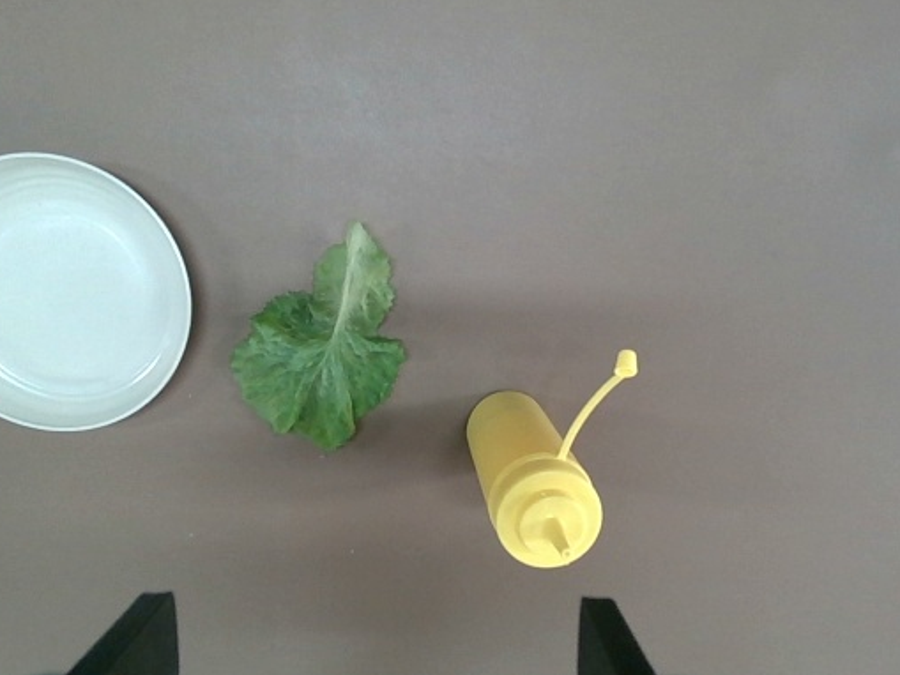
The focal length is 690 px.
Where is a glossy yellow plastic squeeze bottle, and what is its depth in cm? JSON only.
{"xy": [545, 508], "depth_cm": 38.1}
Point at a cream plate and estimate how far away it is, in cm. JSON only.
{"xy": [46, 287], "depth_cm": 50.0}
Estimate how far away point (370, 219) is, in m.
0.507
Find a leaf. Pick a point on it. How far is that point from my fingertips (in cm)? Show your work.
Where the fingertips would meet: at (385, 614), depth: about 16.4 cm
Leaf: at (313, 366), depth: about 51.2 cm
Forward = object depth - fingertip depth = 51.2 - 16.4 = 34.8 cm
Right of the fingertips: about -7.6 cm
Down from the fingertips: about -5.9 cm
Distance = sqrt(forward^2 + right^2 + down^2) = sqrt(34.8^2 + (-7.6)^2 + (-5.9)^2) = 36.1 cm
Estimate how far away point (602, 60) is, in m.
0.486
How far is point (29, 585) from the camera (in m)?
0.562
